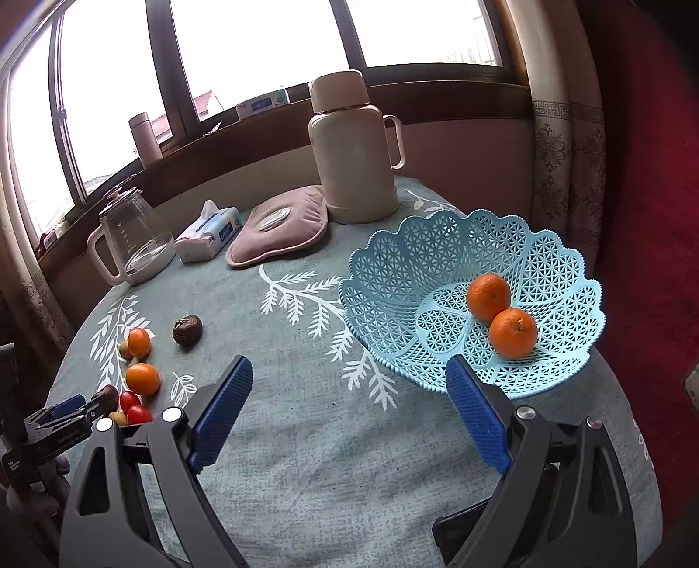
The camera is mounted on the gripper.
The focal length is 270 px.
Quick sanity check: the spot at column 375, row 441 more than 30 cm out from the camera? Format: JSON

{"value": false}

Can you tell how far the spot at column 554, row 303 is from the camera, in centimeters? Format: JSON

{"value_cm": 18.3}

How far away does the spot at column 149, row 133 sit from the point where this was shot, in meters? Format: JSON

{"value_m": 0.483}

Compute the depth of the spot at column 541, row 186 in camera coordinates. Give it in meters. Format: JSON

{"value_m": 0.636}

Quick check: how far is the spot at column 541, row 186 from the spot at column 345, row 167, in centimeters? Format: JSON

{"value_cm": 68.3}

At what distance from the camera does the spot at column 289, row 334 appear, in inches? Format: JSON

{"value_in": 10.1}

